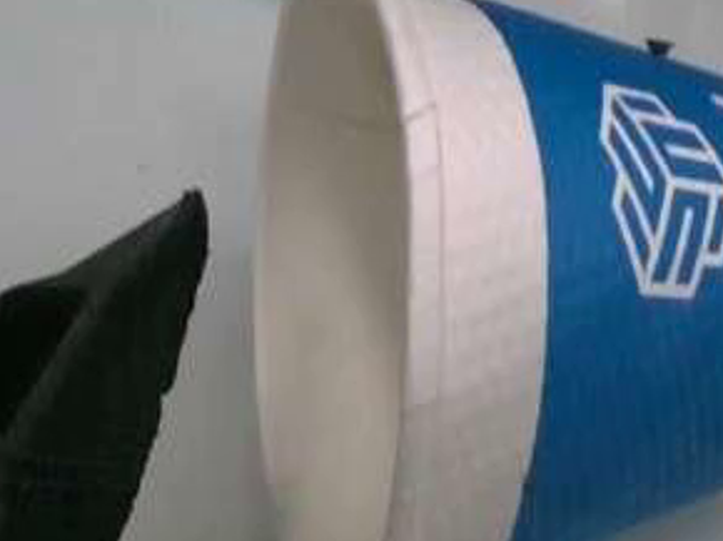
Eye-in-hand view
Input: i need the depth for the spot at (282, 395)
A. 31 cm
B. 17 cm
C. 57 cm
Output: B
Input: I want to know how far the cup near (579, 280) is from the camera.
A. 22 cm
B. 6 cm
C. 11 cm
D. 3 cm
Output: C
Input: What is the depth separation between the spot at (315, 263) and the spot at (31, 173), the farther of the two? Roughly is fine.
Output: 3 cm
Input: Determine whether the spot at (31, 11) is positioned farther from the camera than the spot at (347, 300).
A. Yes
B. No
Output: A
Input: Check whether the distance from the camera to the spot at (450, 300) exceeds 4 cm.
A. No
B. Yes
Output: B
Input: I'd like to know the distance between the spot at (450, 300) and the spot at (31, 173).
A. 14 cm
B. 7 cm
Output: A
Input: Guess how far the spot at (524, 532) is from the lens.
A. 12 cm
B. 8 cm
Output: A
